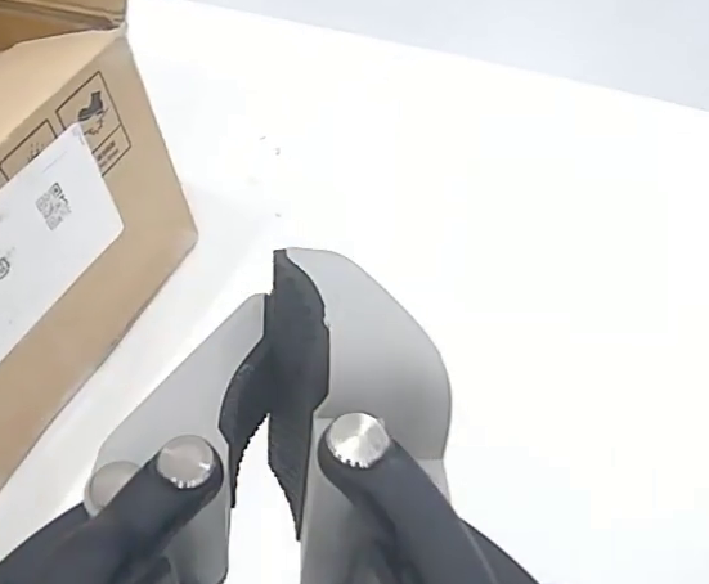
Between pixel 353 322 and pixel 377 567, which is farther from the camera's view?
pixel 353 322

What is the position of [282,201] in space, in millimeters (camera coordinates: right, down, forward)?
(-53, -64, 437)

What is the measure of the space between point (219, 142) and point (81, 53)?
200 millimetres

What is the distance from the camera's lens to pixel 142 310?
0.384 meters

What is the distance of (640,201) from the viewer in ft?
1.372

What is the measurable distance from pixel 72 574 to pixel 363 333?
2.15 inches

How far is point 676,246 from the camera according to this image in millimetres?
396

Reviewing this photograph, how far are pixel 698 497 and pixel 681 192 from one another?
0.204 meters

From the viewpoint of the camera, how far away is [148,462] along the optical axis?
0.083m

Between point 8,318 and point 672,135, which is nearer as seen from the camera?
point 8,318

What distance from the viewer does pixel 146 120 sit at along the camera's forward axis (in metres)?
0.322

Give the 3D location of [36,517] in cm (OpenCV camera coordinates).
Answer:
(-17.0, 12.1, 31.0)

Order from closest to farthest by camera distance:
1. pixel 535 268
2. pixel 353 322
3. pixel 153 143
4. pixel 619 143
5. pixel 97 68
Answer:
pixel 353 322
pixel 97 68
pixel 153 143
pixel 535 268
pixel 619 143

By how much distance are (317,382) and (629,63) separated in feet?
5.267

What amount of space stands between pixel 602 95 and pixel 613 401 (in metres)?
0.250

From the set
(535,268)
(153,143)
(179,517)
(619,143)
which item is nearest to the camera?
(179,517)

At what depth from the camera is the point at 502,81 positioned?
19.46 inches

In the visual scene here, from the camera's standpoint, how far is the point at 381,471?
3.28 inches

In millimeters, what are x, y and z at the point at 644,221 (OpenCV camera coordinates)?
(181, -44, 408)

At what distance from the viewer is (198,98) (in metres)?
0.508

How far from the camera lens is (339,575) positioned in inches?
3.50

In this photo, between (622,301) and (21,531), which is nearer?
(21,531)

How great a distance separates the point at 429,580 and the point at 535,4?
70.55 inches
